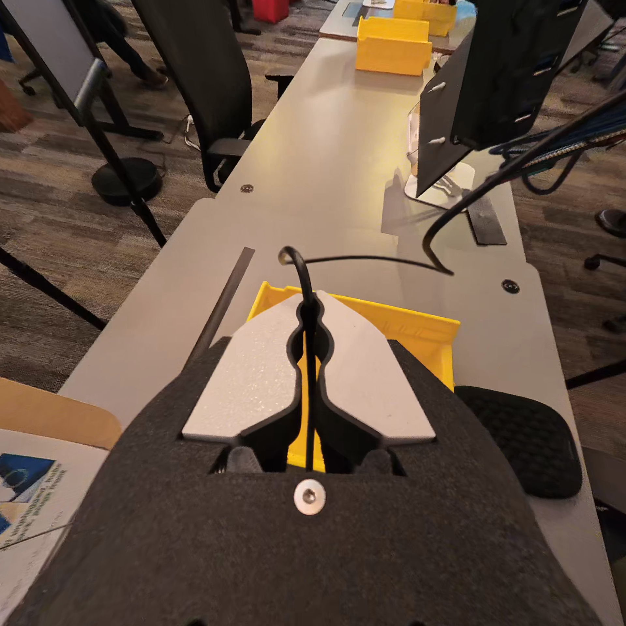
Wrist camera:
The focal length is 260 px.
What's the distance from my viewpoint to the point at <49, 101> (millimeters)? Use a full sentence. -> The range from the camera to the point at <49, 101> is 2127mm.
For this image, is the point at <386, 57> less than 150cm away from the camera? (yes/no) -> yes
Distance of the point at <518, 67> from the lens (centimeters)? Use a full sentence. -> The estimated depth of the point at <518, 67> from the camera is 13.7cm.
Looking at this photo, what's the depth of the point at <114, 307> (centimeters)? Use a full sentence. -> From the lens, the point at <114, 307> is about 124.8cm away.
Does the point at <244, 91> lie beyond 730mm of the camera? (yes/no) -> yes
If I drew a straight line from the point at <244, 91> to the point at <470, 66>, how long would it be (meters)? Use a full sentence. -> The point at <244, 91> and the point at <470, 66> are 1.302m apart.
